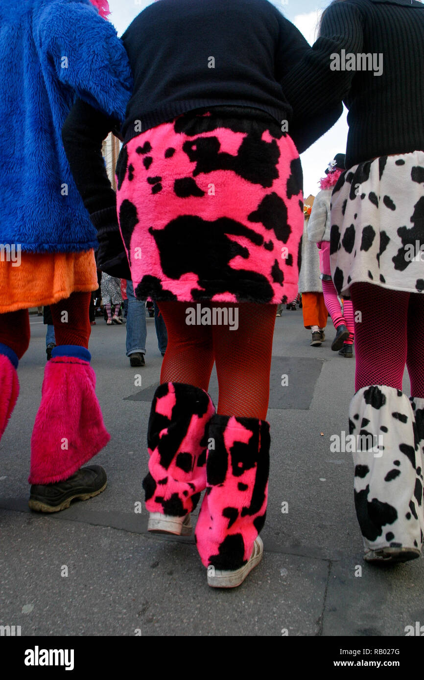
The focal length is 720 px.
> Tell me the distance between the camera and the surface at 143,252. Tell me briefly.
About 5.7 ft from the camera.
> Tell me the distance between the camera and the pink cow-print skirt @ 212,209. Tell me briefly.
About 5.5 ft from the camera.
> Tell me the distance between the camera and the red fishnet tights @ 226,355. Tell me briefly.
About 6.0 ft from the camera.
> Tell me the distance between the camera and the white sneaker @ 238,573. Tell me briefly.
About 5.8 ft from the camera.
> Tell me the distance between the camera and the surface at 58,423. Tell me briefly.
About 7.4 ft from the camera.
